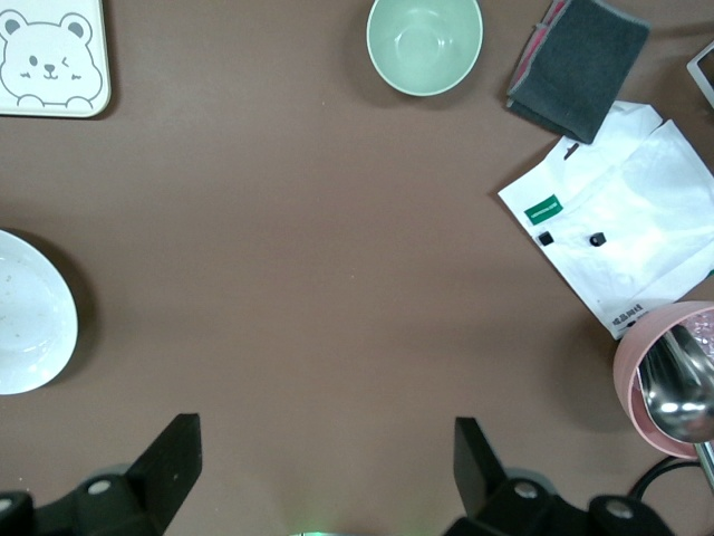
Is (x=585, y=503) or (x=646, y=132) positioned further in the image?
(x=585, y=503)

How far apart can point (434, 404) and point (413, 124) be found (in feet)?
1.237

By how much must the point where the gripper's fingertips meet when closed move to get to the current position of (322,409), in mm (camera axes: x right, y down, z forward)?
(-41, 137, 444)

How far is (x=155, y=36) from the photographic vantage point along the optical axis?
1.608 ft

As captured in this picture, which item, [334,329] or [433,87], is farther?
[334,329]

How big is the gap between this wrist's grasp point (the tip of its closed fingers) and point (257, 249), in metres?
0.415

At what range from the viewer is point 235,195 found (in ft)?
1.754

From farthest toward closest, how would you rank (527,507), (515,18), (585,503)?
(585,503), (515,18), (527,507)

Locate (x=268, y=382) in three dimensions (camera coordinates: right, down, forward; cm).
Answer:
(-12.7, 15.6, 59.7)

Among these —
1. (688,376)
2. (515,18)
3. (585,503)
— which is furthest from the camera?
(585,503)

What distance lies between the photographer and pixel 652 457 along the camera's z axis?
0.630 meters

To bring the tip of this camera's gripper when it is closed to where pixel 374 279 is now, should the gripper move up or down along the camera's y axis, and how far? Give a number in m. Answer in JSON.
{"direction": "up", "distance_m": 0.047}

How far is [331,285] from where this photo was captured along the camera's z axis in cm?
56.3

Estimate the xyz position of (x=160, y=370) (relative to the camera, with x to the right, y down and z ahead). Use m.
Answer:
(-0.275, 0.138, 0.592)

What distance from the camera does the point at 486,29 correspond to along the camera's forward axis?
0.490m

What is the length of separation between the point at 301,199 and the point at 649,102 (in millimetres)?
433

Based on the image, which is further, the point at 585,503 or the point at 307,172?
the point at 585,503

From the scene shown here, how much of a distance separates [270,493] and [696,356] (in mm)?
607

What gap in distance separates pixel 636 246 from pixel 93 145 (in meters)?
0.686

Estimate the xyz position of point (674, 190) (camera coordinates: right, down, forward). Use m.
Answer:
(0.387, -0.098, 0.526)

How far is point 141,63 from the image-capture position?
497mm

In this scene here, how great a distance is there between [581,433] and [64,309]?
2.389 feet

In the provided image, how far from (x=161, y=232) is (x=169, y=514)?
0.478m

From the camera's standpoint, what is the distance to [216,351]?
585 mm

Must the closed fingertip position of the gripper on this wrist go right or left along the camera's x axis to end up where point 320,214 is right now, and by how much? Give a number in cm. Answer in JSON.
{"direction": "left", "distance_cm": 3.8}

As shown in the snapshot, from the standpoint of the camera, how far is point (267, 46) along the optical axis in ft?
1.618

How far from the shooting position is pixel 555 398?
0.605 metres
